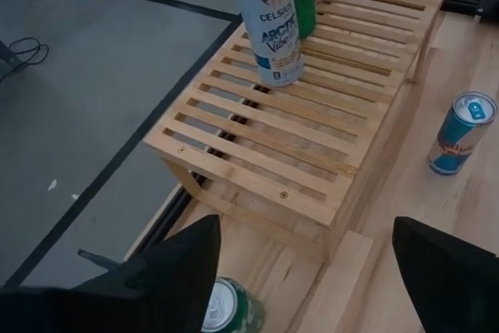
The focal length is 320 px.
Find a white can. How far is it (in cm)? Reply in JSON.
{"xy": [268, 14], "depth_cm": 31.4}
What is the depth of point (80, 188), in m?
1.660
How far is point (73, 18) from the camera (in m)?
2.481
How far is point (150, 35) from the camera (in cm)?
224.9
